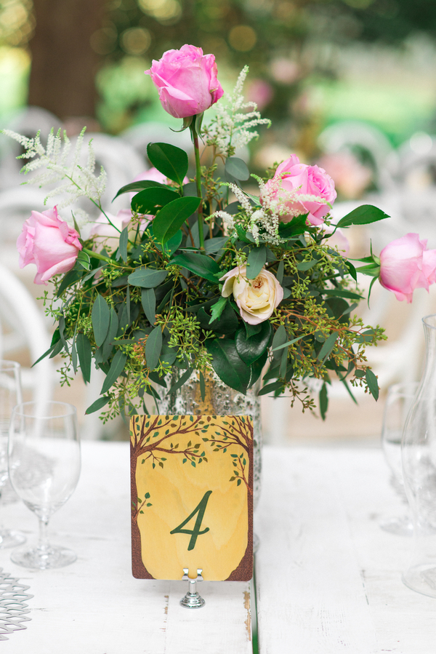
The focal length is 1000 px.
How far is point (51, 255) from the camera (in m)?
1.02
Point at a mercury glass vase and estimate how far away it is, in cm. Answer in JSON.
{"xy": [216, 407], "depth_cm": 109.9}
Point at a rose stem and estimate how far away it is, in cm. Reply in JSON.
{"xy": [197, 180], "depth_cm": 102.7}
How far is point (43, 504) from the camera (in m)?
1.10
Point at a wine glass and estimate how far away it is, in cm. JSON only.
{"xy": [43, 471], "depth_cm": 109.7}
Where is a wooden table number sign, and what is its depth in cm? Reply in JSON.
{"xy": [192, 497], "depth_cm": 102.5}
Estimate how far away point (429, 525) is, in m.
1.07
